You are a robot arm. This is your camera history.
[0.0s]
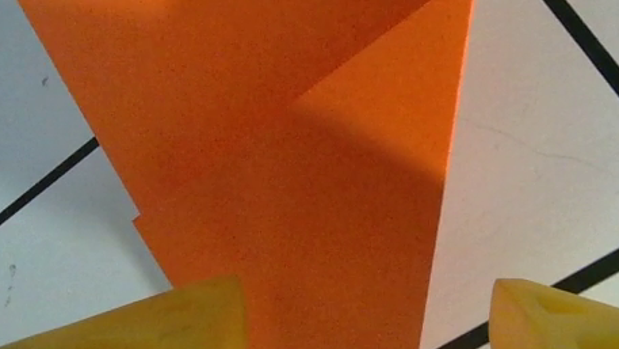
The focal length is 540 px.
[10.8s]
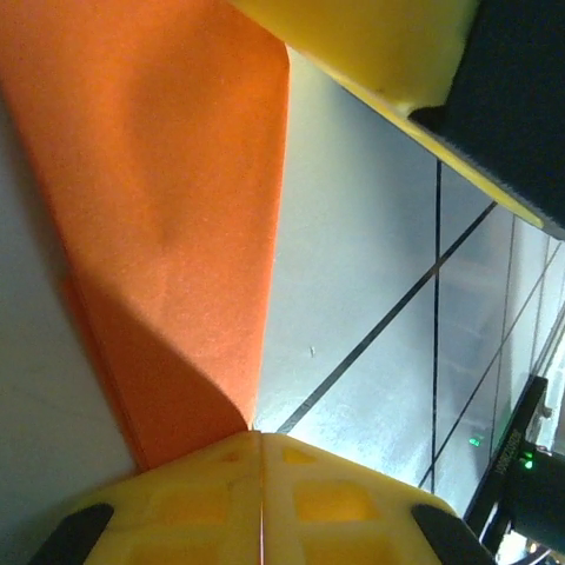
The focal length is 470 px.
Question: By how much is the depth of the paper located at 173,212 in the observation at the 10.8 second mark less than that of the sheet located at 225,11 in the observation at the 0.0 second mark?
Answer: 1.2 inches

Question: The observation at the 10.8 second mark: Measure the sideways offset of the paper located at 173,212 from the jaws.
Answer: 0.5 inches to the left

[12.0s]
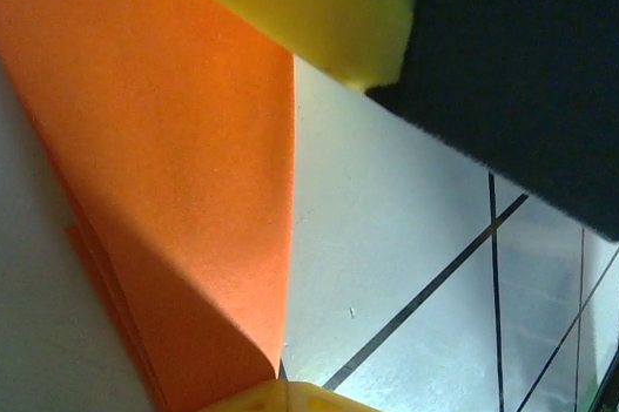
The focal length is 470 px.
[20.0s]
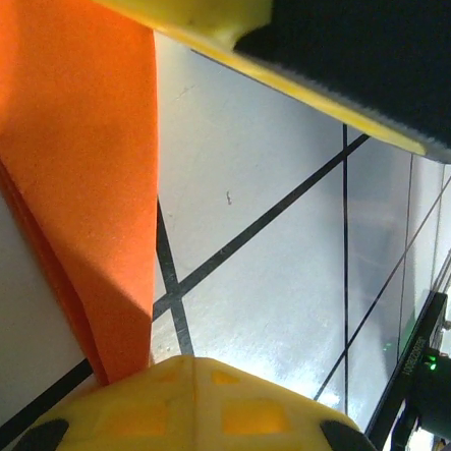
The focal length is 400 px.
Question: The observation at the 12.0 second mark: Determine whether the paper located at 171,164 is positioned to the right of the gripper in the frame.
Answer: no

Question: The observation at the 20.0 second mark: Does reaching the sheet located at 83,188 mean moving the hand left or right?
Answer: left

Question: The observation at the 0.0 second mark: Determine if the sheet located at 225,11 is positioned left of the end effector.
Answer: yes

